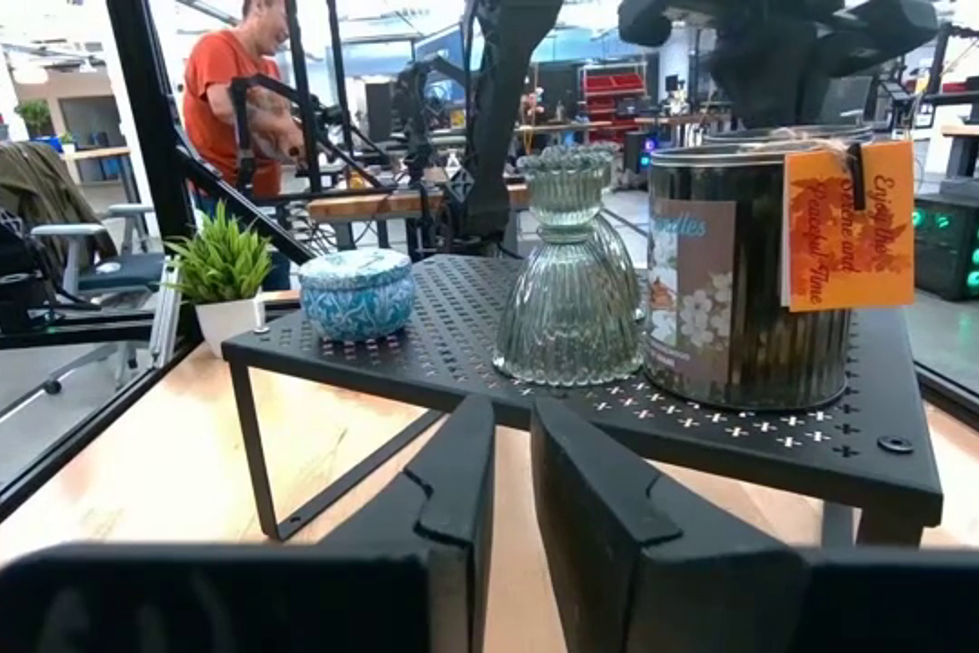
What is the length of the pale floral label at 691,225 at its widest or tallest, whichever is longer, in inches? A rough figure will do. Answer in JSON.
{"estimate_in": 3}

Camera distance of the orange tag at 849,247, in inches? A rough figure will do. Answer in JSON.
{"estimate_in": 7}

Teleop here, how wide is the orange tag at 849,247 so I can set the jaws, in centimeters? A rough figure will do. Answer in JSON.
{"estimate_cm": 4}

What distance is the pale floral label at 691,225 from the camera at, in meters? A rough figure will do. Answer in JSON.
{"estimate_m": 0.20}

